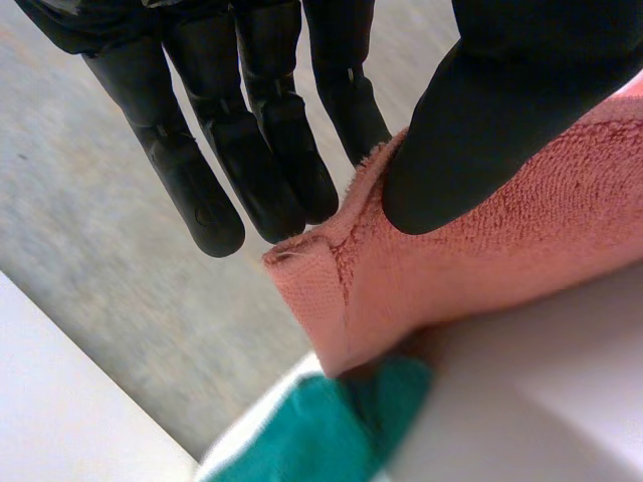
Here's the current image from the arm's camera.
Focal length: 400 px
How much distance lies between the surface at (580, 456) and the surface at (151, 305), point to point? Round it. I'd say 52 cm.
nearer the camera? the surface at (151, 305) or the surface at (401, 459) The surface at (401, 459), I think.
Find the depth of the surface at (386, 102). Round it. The camera is 58 cm from the surface at (386, 102).
